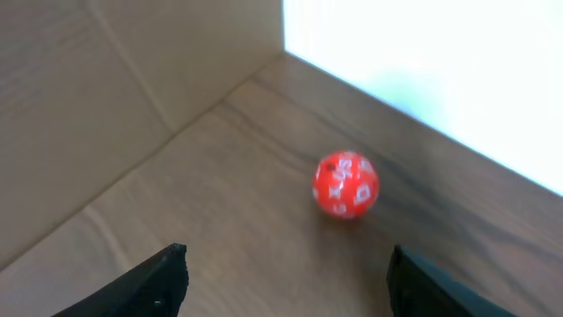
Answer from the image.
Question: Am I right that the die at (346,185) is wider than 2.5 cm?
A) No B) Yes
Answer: B)

